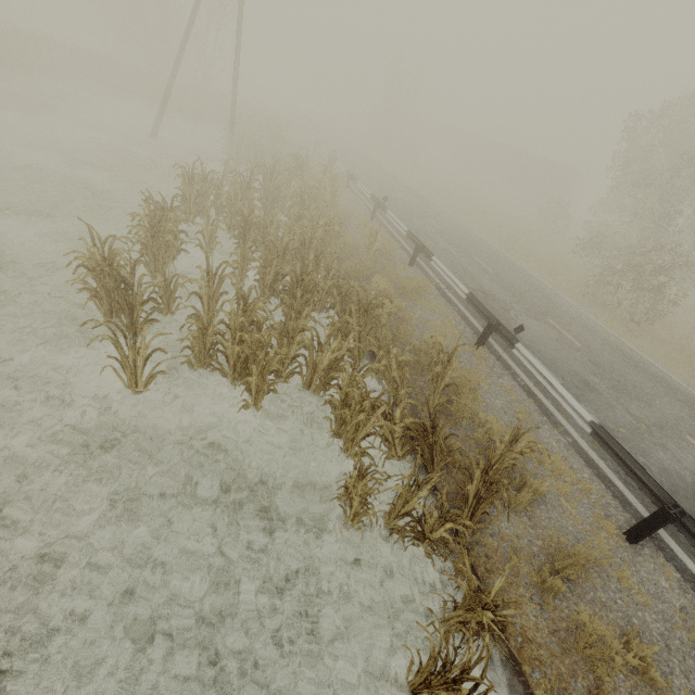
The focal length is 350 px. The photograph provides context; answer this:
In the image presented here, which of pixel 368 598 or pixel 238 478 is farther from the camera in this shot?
pixel 238 478

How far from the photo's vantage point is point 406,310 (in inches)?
400

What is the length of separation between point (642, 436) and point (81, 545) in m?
10.6

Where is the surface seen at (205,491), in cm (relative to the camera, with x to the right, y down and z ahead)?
(-200, 203, 491)

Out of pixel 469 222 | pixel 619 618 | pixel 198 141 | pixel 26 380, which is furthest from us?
pixel 469 222

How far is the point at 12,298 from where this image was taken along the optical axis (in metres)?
6.70

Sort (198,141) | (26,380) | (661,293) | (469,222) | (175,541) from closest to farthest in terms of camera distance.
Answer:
1. (175,541)
2. (26,380)
3. (661,293)
4. (198,141)
5. (469,222)

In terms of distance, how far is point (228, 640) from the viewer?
375 centimetres

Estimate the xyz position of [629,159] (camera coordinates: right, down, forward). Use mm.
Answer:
(15649, -10463, 19297)

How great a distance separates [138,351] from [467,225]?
22.4 meters

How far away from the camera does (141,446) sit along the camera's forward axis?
5137 mm

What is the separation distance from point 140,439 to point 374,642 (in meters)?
4.17

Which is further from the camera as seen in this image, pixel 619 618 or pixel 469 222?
pixel 469 222

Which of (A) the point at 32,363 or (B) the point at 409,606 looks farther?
(A) the point at 32,363

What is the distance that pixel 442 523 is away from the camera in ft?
14.8

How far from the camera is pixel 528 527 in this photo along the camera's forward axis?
5359 millimetres

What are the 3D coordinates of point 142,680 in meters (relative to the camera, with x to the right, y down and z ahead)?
(-1.97, 3.21, 3.35)

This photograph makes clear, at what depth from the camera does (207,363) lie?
6273 mm

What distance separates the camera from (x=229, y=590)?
410 cm

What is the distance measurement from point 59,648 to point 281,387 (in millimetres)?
4396

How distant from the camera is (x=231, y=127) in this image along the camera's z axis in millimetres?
18219
